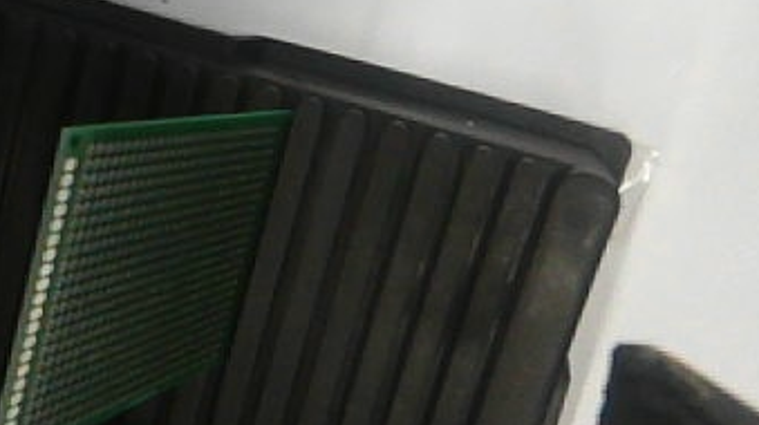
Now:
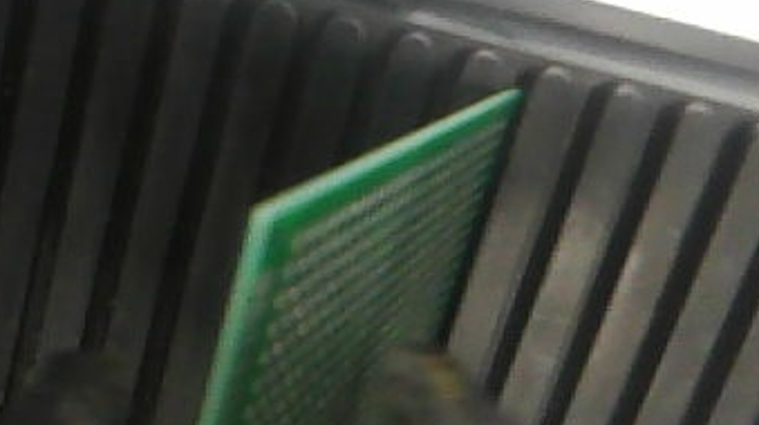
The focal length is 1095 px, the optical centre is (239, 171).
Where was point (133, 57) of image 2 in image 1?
[58, 87]
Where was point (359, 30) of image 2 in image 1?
[192, 71]
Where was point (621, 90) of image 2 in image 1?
[351, 111]
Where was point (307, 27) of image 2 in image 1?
[163, 70]
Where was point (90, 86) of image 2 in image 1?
[32, 105]
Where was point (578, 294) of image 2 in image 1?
[332, 243]
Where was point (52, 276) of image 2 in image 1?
[6, 227]
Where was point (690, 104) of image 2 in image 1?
[392, 122]
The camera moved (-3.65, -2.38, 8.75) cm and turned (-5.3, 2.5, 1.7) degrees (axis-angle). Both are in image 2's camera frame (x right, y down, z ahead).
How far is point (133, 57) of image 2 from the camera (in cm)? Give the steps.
In image 1: (58, 87)
Lens distortion: small
Without the rotation = (58, 87) rotated by (5.3, -2.5, -1.7) degrees = (2, -11)
Parallax in x = 2 - 133 = -131 px
Pixels from centre = 2 - 239 = -237 px
Depth = (focal length · move right - pixels from centre · move ahead) / parallax = (1095 · (-3.65) - (-237) · 8.75) / (-131) = (-3996.75 - (-2073.75)) / (-131) = -1923 / (-131) = 14.7 cm
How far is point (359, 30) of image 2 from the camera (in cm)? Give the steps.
In image 1: (192, 71)
Lens distortion: small
Without the rotation = (192, 71) rotated by (5.3, -2.5, -1.7) degrees = (139, -31)
Parallax in x = 139 - 359 = -220 px
Pixels from centre = 139 - 239 = -100 px
Depth = (focal length · move right - pixels from centre · move ahead) / parallax = (1095 · (-3.65) - (-100) · 8.75) / (-220) = (-3996.75 - (-875)) / (-220) = -3121.75 / (-220) = 14.2 cm
